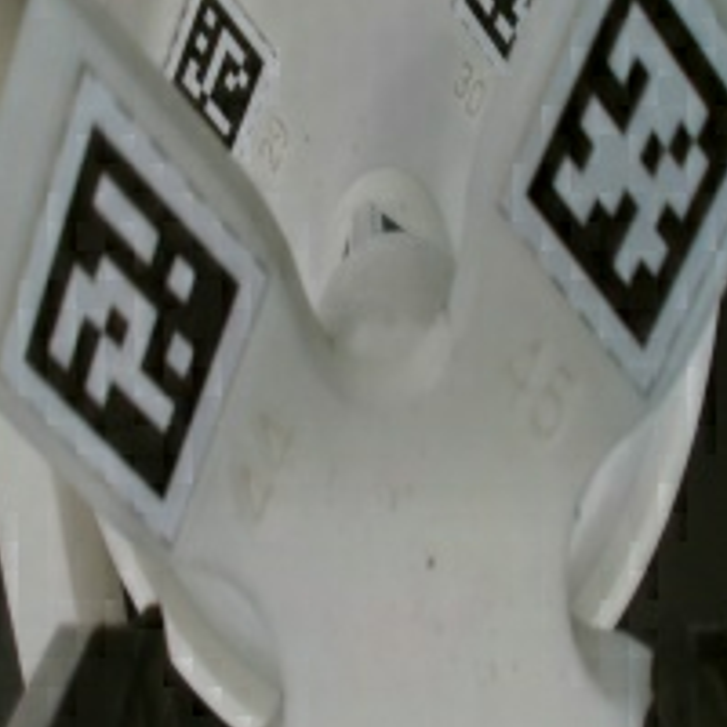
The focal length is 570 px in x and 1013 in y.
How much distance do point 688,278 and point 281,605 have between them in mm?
59

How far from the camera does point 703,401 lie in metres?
0.20

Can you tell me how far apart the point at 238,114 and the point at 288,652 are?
0.12 metres

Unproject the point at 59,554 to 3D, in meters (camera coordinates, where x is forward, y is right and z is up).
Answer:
(0.180, -0.094, -0.033)

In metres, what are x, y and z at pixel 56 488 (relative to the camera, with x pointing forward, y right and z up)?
(0.178, -0.094, -0.022)

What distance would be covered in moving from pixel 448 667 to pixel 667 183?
47mm

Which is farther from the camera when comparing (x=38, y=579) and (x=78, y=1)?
(x=38, y=579)

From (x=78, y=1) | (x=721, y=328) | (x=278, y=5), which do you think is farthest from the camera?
(x=721, y=328)

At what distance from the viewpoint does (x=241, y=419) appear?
0.08 metres

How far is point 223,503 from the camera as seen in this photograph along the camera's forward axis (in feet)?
0.25

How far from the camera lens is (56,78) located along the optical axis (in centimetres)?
6.9

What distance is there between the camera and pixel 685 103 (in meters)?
0.07

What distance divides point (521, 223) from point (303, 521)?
0.04 m

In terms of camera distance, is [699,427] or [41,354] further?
[699,427]

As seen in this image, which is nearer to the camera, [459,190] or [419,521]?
[419,521]

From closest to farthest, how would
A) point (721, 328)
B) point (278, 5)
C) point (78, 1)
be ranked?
point (78, 1), point (278, 5), point (721, 328)

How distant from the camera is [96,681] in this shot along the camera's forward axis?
0.07m

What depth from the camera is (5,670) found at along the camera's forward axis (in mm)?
220

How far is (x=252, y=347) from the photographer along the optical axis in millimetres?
75

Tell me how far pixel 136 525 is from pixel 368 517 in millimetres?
31

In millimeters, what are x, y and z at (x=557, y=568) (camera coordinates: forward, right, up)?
(81, 27, -16)

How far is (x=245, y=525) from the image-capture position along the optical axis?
0.08m

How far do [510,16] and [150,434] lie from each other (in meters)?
0.14
